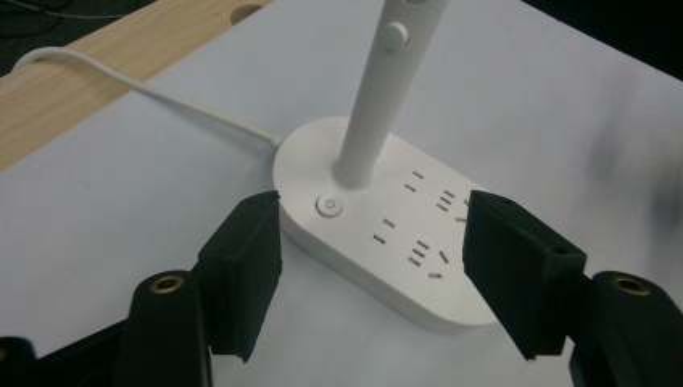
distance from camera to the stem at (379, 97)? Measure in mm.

156 mm

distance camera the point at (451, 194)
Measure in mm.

233 mm

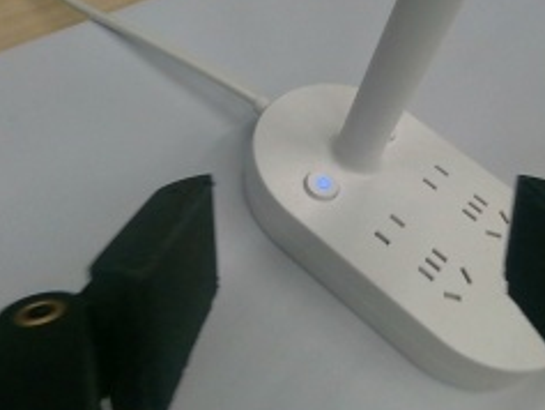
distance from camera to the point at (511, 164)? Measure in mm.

303 mm

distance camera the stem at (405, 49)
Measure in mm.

178 mm

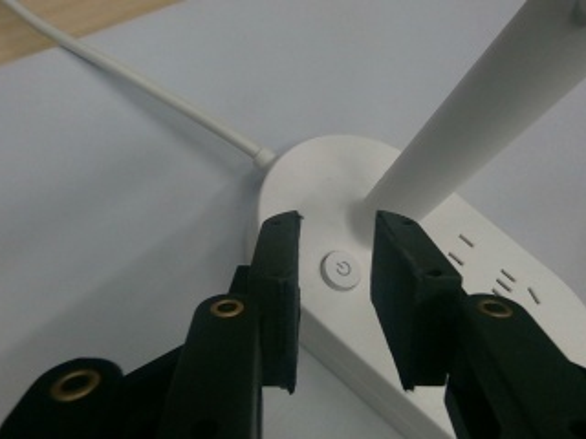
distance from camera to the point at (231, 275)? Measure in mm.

173 mm

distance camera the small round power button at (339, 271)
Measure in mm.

152 mm

